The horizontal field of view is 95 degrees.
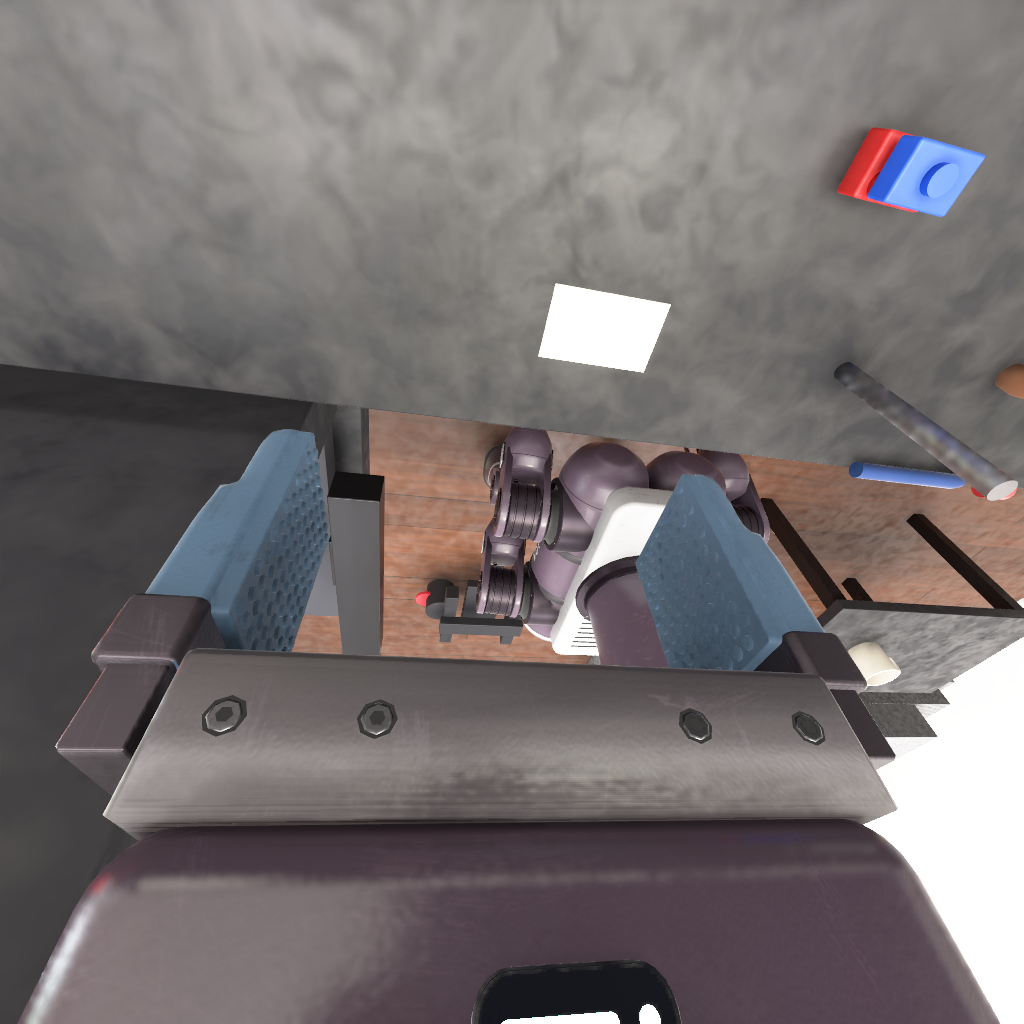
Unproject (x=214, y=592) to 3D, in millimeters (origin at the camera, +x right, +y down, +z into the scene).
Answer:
(-48, 13, 75)

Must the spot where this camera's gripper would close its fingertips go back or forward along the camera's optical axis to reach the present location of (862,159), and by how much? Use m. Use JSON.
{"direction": "forward", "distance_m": 0.157}

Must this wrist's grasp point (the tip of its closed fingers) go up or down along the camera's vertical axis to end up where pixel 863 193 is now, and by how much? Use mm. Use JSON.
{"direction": "up", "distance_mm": 199}

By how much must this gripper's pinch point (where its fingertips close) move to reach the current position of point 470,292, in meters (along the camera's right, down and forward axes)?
(-0.026, -0.156, 0.200)

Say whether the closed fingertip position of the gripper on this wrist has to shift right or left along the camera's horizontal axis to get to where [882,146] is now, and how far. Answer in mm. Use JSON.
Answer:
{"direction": "right", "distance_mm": 224}

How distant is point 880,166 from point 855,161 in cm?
1.7

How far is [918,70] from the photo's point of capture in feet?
0.881

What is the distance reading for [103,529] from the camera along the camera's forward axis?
305mm

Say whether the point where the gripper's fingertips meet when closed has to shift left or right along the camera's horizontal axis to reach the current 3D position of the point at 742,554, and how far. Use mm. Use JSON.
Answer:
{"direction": "right", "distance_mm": 55}

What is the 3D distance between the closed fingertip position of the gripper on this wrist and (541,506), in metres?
0.645

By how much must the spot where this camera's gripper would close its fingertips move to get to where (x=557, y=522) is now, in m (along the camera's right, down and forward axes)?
(0.079, 0.019, 0.635)

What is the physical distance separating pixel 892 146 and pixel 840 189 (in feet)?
0.099

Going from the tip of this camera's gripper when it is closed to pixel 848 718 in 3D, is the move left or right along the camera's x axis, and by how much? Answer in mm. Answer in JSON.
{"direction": "right", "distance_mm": 61}

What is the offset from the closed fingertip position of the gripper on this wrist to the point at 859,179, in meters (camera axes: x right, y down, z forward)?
(0.220, -0.206, 0.157)

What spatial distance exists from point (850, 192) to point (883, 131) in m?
0.030

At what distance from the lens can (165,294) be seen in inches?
12.45

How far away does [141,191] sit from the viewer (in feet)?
0.910

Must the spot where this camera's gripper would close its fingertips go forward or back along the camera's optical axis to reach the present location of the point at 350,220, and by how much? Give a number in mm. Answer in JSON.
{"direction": "forward", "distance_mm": 165}

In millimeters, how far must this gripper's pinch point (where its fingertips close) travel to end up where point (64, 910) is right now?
231

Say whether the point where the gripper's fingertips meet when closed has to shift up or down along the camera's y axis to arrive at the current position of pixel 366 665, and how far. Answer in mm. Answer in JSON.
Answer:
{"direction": "down", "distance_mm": 22}
